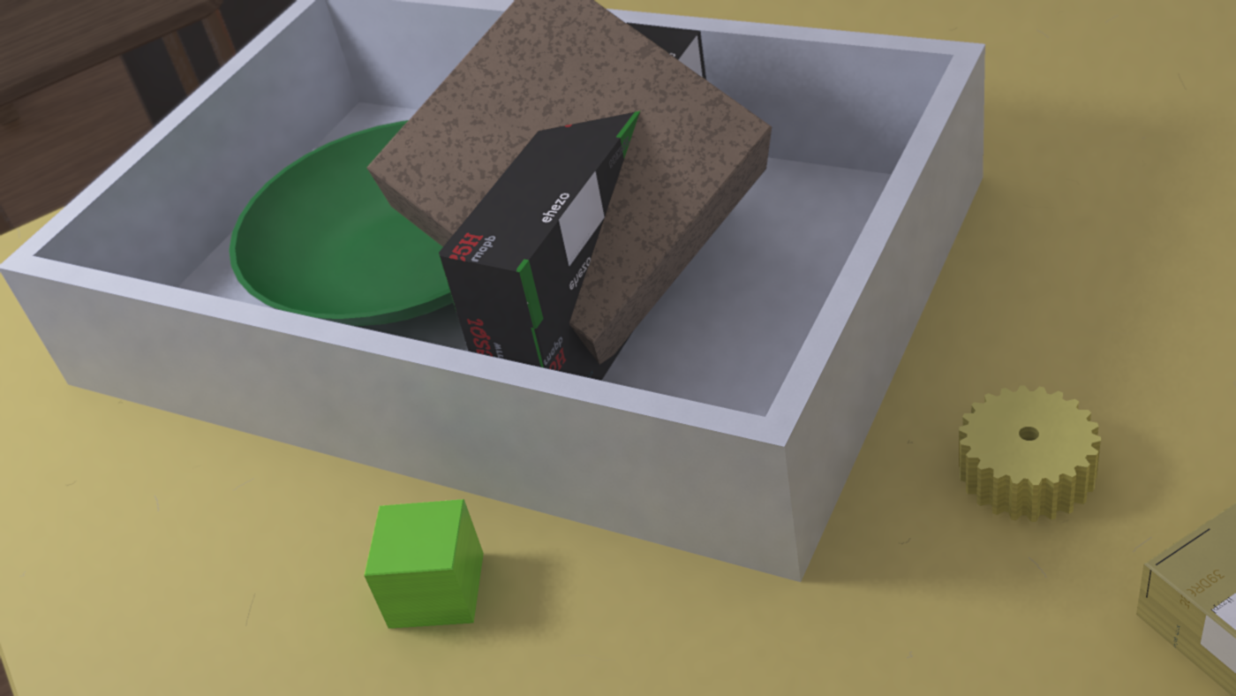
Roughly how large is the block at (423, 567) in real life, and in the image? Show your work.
Physical size ≈ 4.7 cm
Edge pixels: (419, 503), (427, 625)
Size in pixels = √((427 - 419)² + (625 - 503)²) = 122 px
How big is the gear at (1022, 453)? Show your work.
Physical size ≈ 5.1 cm
Edge pixels: (959, 453), (1098, 453)
Size in pixels = 1098 - 959 = 139 px
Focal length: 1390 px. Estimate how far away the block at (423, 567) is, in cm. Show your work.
Distance from the camera = focal length × physical size / size in pixels = 1390 × 4.7 / 122 = 53.5 cm
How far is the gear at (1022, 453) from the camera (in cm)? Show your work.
Distance from the camera = focal length × physical size / size in pixels = 1390 × 5.1 / 139 = 51.0 cm
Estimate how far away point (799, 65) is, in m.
0.67
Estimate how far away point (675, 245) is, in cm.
58.1
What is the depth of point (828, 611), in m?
0.51
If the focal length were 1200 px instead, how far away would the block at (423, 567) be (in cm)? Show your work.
Distance from the camera = focal length × physical size / size in pixels = 1200 × 4.7 / 122 = 46.2 cm
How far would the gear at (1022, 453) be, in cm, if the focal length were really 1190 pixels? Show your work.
Distance from the camera = focal length × physical size / size in pixels = 1190 × 5.1 / 139 = 43.7 cm
